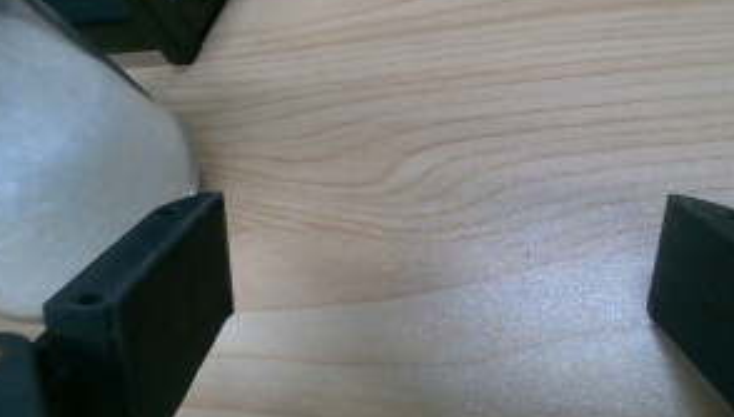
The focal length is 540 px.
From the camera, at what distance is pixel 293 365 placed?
13.9 centimetres

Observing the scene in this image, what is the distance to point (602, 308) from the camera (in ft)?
0.400

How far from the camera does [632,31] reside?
0.160 metres

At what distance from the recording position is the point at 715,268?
0.075 meters

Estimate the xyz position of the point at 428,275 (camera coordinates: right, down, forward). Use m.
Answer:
(0.016, 0.017, 0.140)

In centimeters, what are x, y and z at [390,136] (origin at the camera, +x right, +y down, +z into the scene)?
(0.8, -2.3, 16.7)

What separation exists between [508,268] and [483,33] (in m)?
0.086

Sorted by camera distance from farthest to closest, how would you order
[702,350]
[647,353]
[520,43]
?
[520,43], [647,353], [702,350]

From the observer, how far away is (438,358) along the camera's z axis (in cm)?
12.8

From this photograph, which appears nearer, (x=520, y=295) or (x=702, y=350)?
(x=702, y=350)

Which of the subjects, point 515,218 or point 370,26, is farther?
point 370,26

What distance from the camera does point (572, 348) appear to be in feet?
0.392

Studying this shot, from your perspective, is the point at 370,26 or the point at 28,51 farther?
the point at 370,26

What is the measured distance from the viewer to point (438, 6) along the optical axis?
192 mm

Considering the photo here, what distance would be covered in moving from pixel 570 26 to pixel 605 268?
8.4 centimetres

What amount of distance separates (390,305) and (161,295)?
0.244ft

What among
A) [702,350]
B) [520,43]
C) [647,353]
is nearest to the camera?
[702,350]

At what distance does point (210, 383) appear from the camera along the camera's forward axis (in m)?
0.144

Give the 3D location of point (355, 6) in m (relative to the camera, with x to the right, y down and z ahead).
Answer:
(-0.004, -0.078, 0.205)

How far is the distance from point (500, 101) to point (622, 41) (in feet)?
0.137

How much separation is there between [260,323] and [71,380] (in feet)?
0.276

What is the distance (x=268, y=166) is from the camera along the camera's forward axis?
0.176 meters

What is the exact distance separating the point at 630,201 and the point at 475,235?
0.129ft
